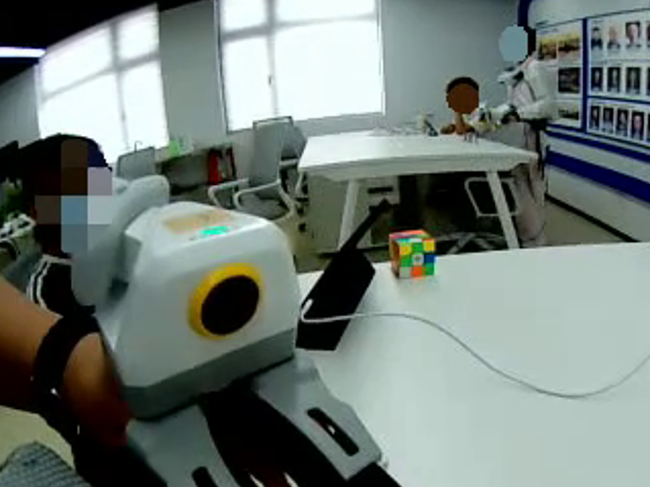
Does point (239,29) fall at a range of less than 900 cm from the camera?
Yes.
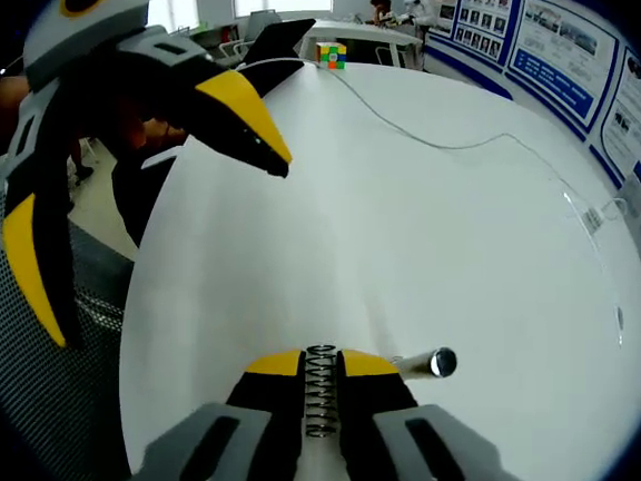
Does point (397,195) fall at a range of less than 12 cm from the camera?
No.
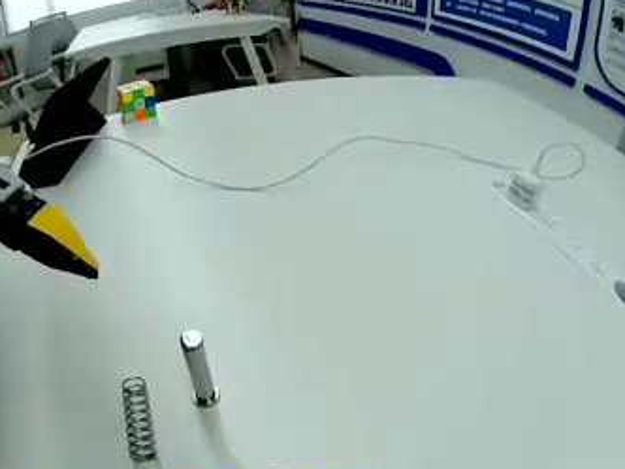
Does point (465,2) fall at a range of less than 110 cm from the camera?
No.
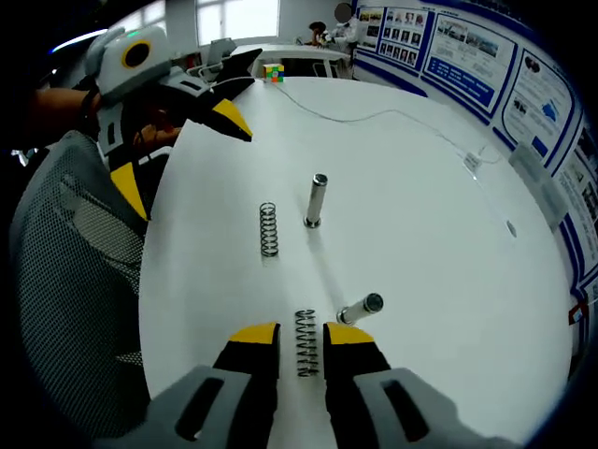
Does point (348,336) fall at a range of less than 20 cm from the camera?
Yes.
